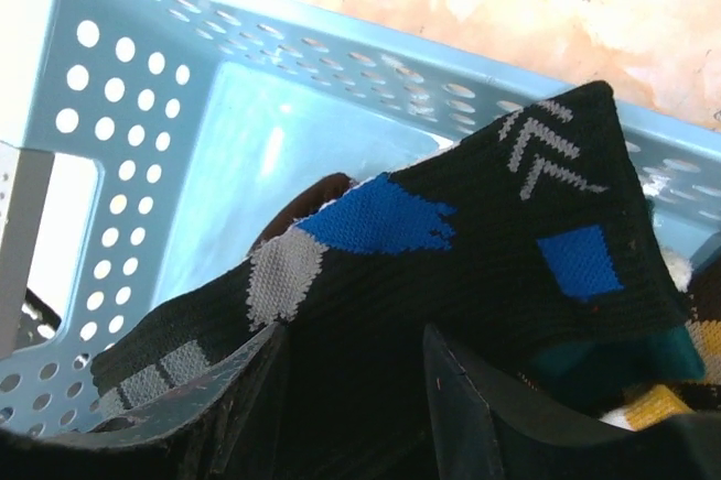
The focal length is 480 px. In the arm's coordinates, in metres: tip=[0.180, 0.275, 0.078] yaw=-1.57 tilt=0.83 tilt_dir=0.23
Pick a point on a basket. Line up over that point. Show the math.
Basket: at (223, 99)
Spot straight below the gripper: (358, 332)
Error right in the picture ~ -0.079 m
Error up in the picture ~ 0.092 m
Picture right, in the arm's axes = (cos(yaw), sin(yaw)) = (cos(-1.57), sin(-1.57)) = (0.001, -1.000)
Picture up, in the arm's axes = (-sin(yaw), cos(yaw)) = (1.000, 0.001)
Move = error right * picture right + error up * picture up = -0.079 * (0.001, -1.000) + 0.092 * (1.000, 0.001) = (0.092, 0.079) m
New position = tip + move = (0.180, 0.275) + (0.092, 0.079) = (0.272, 0.354) m
Distance to move = sqrt(0.092**2 + 0.079**2) = 0.121 m
Lined up before moving (within 0.02 m)? 0.121 >= 0.02, so no
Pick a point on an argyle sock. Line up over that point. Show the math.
Argyle sock: at (492, 242)
Spot straight below the gripper: (358, 332)
Error right in the picture ~ 0.040 m
Error up in the picture ~ 0.029 m
Picture right, in the arm's axes = (cos(yaw), sin(yaw)) = (cos(-1.57), sin(-1.57)) = (0.001, -1.000)
Picture up, in the arm's axes = (-sin(yaw), cos(yaw)) = (1.000, 0.001)
Move = error right * picture right + error up * picture up = 0.040 * (0.001, -1.000) + 0.029 * (1.000, 0.001) = (0.029, -0.040) m
New position = tip + move = (0.180, 0.275) + (0.029, -0.040) = (0.209, 0.235) m
Distance to move = sqrt(0.029**2 + (-0.040)**2) = 0.049 m
Lined up before moving (within 0.02 m)? 0.049 >= 0.02, so no
